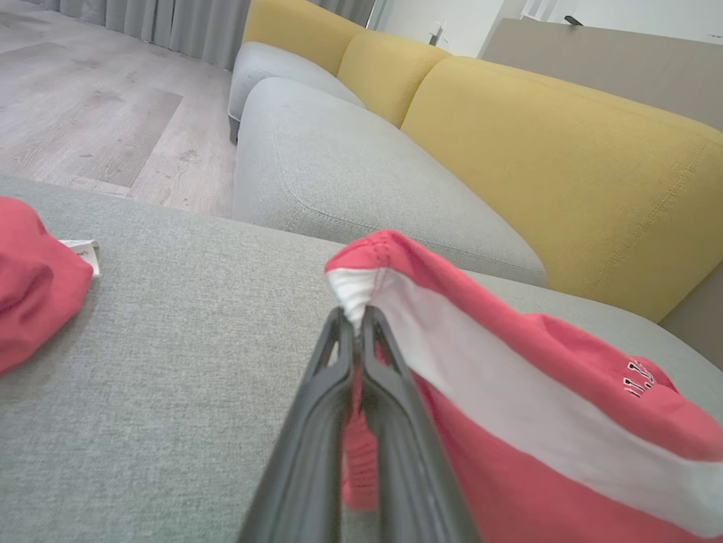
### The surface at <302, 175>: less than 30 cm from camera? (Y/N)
N

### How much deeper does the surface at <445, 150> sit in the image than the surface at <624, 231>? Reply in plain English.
Relative to the camera, the surface at <445, 150> is deeper than the surface at <624, 231> by 55.2 cm.

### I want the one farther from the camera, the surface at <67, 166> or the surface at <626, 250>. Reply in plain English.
Ranking the surface at <67, 166> and the surface at <626, 250> by depth, the farther comes out as the surface at <67, 166>.

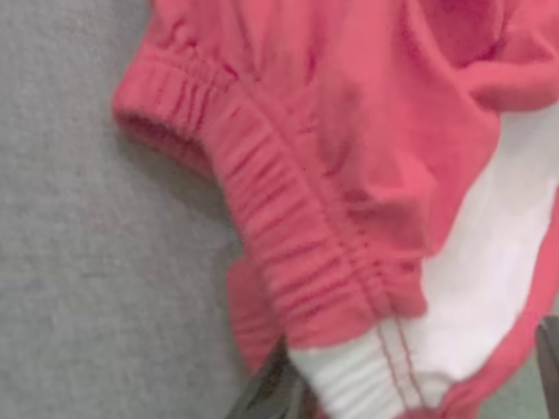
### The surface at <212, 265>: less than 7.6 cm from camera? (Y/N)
N

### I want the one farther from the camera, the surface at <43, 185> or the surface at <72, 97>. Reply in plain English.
Ranking the surface at <43, 185> and the surface at <72, 97> by depth, the farther comes out as the surface at <72, 97>.

